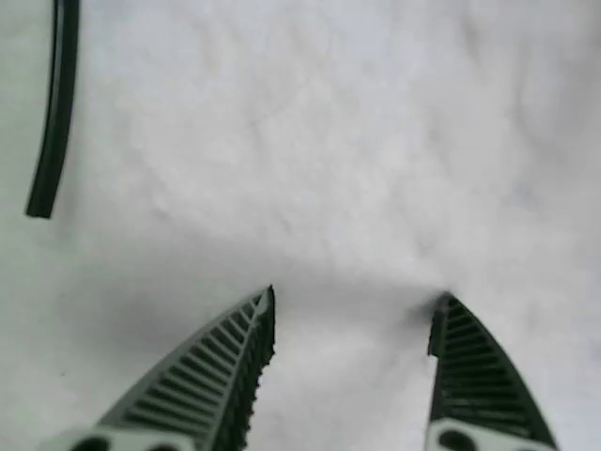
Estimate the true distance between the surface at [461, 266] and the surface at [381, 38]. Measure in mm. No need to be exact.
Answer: 71
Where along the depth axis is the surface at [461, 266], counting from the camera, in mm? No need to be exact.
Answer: 133
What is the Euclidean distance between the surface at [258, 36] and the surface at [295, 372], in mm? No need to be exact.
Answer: 107
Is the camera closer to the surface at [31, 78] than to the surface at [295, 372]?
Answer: yes
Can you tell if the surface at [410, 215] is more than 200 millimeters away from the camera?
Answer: no
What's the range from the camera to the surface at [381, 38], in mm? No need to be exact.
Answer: 111
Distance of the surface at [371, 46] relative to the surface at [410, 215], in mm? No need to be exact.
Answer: 49
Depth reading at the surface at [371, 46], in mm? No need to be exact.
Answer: 112
